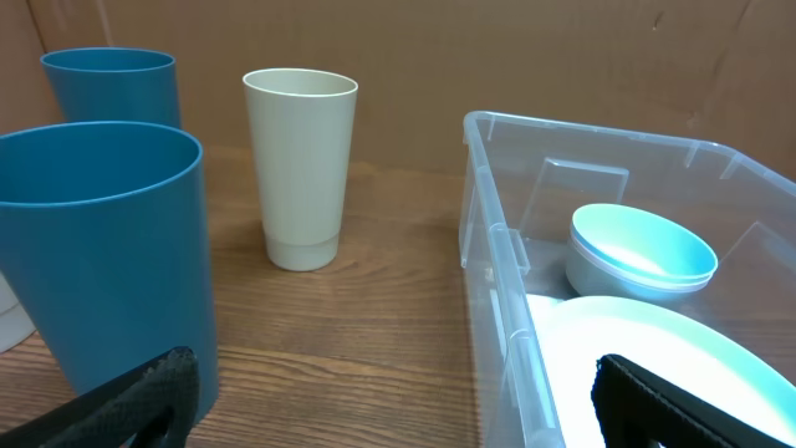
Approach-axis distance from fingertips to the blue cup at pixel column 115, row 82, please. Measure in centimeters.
23.5 cm

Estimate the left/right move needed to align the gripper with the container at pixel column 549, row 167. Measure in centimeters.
right by 15.8 cm

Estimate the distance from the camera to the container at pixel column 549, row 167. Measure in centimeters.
42.6 cm

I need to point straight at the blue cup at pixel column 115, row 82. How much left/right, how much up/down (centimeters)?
left by 20.6 cm, up by 3.7 cm

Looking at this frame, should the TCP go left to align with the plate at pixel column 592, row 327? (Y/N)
N

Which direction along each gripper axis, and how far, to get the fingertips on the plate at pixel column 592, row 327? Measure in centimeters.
right by 15.4 cm, down by 14.1 cm, forward by 18.0 cm

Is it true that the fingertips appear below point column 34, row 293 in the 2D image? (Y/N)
Y

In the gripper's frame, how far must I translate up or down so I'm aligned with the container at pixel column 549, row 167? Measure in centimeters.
down by 6.1 cm

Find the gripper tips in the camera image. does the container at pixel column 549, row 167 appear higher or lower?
higher

